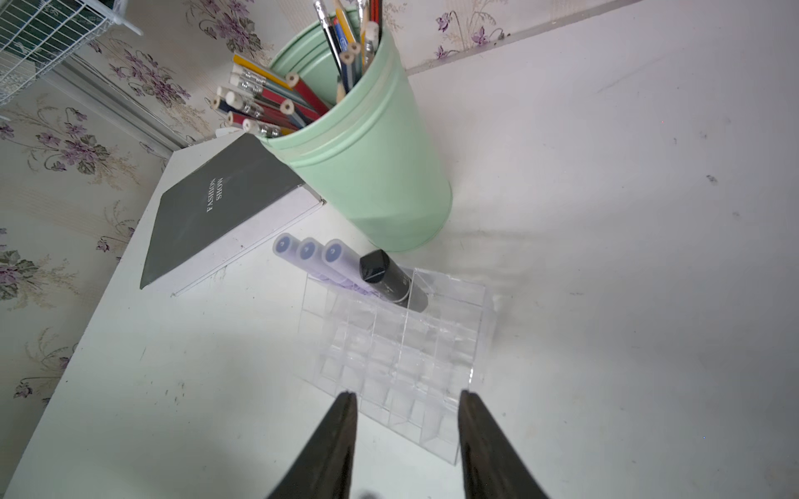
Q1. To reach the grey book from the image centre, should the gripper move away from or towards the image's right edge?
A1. away from

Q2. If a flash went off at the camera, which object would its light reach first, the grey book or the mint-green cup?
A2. the mint-green cup

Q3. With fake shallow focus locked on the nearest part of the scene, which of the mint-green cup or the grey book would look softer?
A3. the grey book

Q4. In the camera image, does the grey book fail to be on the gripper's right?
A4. yes

